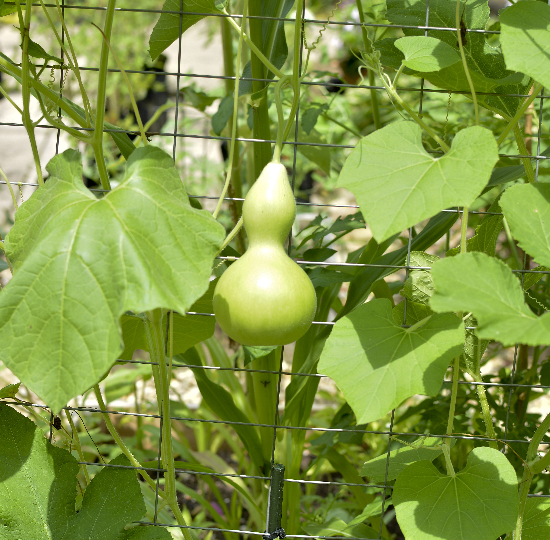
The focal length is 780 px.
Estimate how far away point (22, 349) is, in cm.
69.5
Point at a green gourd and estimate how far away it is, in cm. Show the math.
Position in the image: (266, 271)
Opposite edges: (261, 344), (273, 162)
Size in pixels = √((273 - 261)² + (344 - 162)²) = 182 px
Actual size ≈ 17.4 cm
Depth = focal length × actual size / size in pixels = 780 × 17.4 / 182 = 74.6 cm
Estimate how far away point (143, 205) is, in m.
0.72
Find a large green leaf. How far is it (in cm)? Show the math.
Position in the image: (415, 175)
Opposite edges: (339, 185), (497, 157)
Size in pixels = √((497 - 339)² + (185 - 157)²) = 160 px
Actual size ≈ 14.6 cm
Depth = focal length × actual size / size in pixels = 780 × 14.6 / 160 = 71.2 cm
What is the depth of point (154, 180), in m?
0.74
